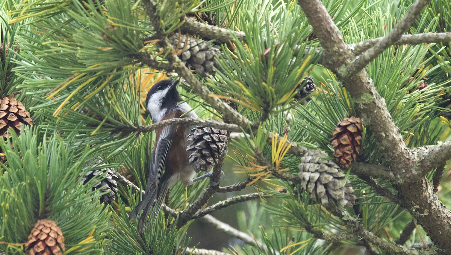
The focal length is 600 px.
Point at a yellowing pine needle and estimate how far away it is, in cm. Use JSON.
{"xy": [235, 100], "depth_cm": 39.5}
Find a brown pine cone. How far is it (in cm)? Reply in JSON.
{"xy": [195, 54], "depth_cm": 42.2}
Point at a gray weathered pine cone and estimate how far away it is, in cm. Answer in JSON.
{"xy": [324, 180], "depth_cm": 43.1}
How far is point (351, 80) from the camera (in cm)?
42.8
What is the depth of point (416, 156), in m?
0.44
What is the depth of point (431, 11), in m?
0.51
